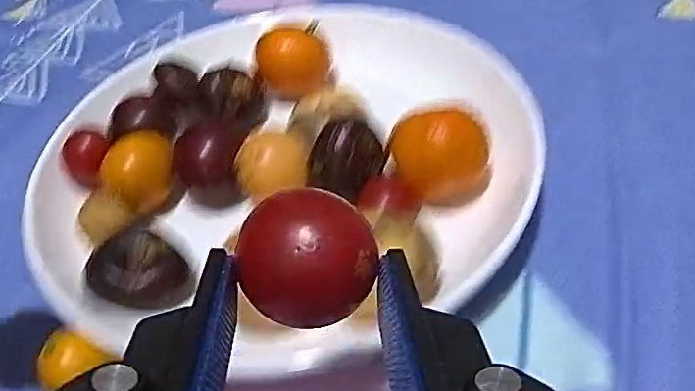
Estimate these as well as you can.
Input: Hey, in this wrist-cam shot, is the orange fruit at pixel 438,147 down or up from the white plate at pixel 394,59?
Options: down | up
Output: down
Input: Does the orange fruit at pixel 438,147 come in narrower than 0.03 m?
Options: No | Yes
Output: No
